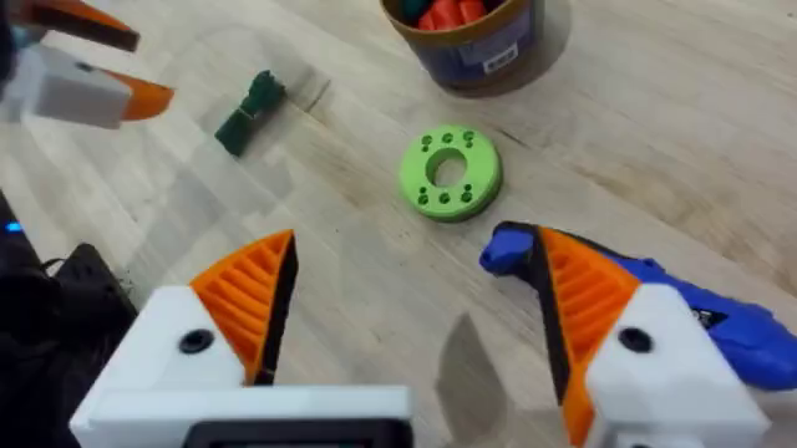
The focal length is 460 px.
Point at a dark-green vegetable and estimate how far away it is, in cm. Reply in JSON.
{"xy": [250, 110], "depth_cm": 50.8}
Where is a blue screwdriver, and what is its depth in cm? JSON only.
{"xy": [756, 341], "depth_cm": 26.1}
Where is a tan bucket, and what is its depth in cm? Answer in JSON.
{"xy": [480, 44], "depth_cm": 35.8}
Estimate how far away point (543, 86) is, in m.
0.409
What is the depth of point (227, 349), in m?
0.115
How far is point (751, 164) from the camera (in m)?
0.329
